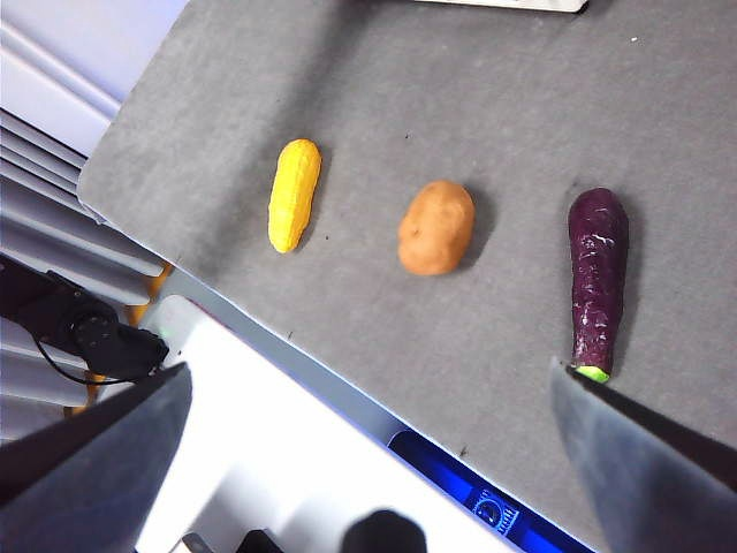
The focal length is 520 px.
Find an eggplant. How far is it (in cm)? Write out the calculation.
Location: (599, 277)
Endpoints: (573, 285), (624, 284)
Span in the image = √((624 − 573)² + (285 − 284)²) = 51 px
Actual span ≈ 3.7 cm
Depth = focal length × actual span ÷ span in the image = 520 × 3.7 ÷ 51 = 37.7 cm
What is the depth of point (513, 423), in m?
0.417
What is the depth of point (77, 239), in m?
1.508
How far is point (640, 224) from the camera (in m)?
0.423
